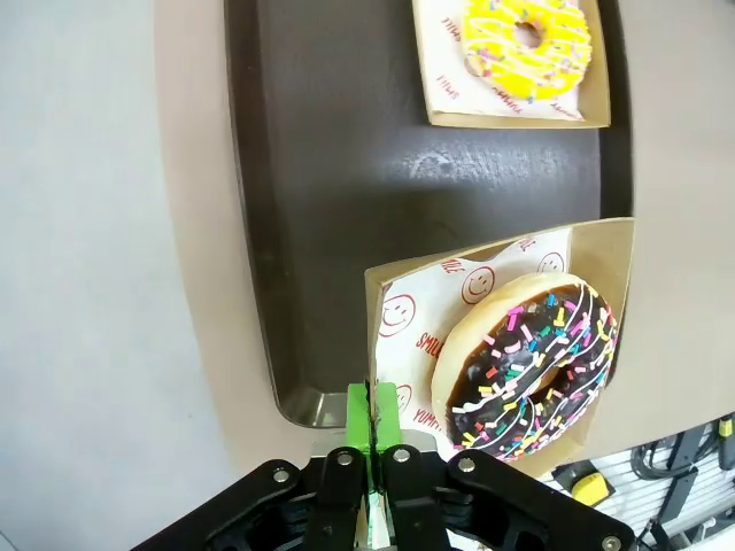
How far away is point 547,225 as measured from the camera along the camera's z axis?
0.296m

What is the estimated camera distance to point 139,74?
0.879ft

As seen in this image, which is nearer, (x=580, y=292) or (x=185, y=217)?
(x=580, y=292)

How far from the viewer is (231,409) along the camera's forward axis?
35.3 centimetres

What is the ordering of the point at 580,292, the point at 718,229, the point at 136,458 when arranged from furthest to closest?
the point at 136,458, the point at 718,229, the point at 580,292

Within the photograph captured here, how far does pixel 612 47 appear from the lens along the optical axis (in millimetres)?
236

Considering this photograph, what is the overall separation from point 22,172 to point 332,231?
0.312 metres

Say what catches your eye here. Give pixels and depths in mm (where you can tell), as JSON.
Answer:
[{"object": "purple donut", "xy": [528, 362], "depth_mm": 148}, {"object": "donut box", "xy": [614, 258]}]

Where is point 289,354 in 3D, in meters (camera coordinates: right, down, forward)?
(-0.061, 0.058, 0.325)

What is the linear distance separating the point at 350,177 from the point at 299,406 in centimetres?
18.7

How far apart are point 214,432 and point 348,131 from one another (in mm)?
303

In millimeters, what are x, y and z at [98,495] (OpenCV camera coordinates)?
(-358, 286, 419)

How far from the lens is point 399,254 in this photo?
11.97 inches

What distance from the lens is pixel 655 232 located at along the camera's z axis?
298 millimetres

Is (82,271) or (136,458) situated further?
(136,458)

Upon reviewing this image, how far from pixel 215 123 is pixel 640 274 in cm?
37.1

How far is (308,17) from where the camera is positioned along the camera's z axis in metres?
0.254

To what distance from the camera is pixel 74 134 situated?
11.08 inches
